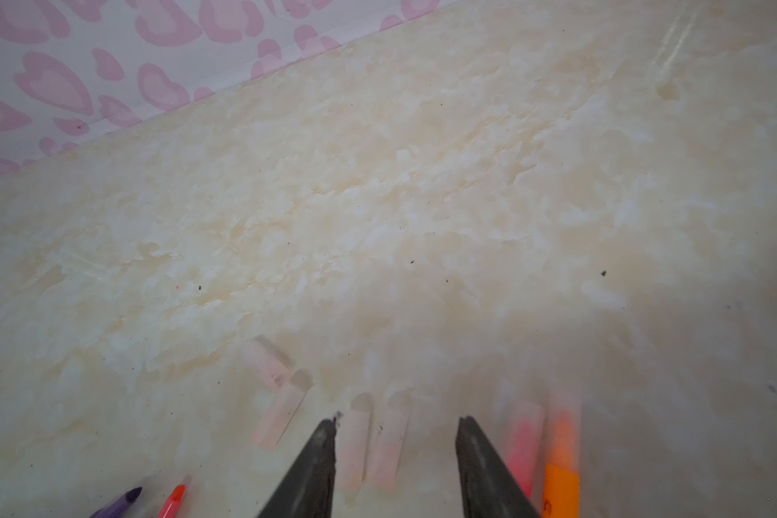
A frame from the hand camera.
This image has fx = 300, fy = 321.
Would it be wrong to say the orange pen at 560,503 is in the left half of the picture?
Yes
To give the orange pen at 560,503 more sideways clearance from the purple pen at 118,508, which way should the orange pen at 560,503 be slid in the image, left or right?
Right
